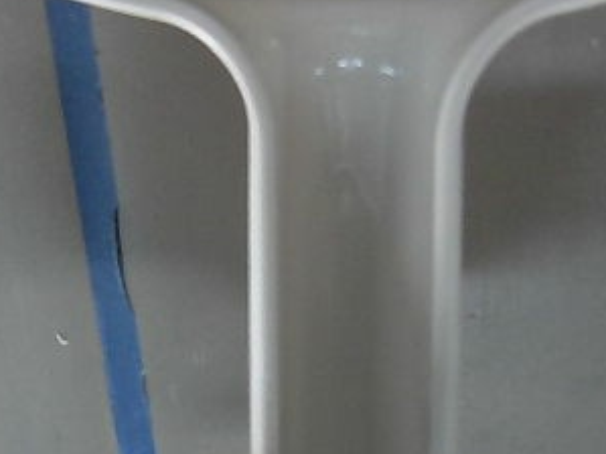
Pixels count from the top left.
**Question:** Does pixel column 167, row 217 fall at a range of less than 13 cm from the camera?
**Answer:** No

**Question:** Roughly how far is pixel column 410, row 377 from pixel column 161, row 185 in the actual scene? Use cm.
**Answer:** I get 9.7 cm.

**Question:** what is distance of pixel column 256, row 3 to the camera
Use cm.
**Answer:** I'd estimate 14.3 cm.

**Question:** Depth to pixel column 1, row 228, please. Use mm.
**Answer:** Close to 229 mm.

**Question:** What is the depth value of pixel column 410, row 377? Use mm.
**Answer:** Roughly 146 mm from the viewpoint.

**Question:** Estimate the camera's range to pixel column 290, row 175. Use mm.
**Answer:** About 144 mm from the camera.

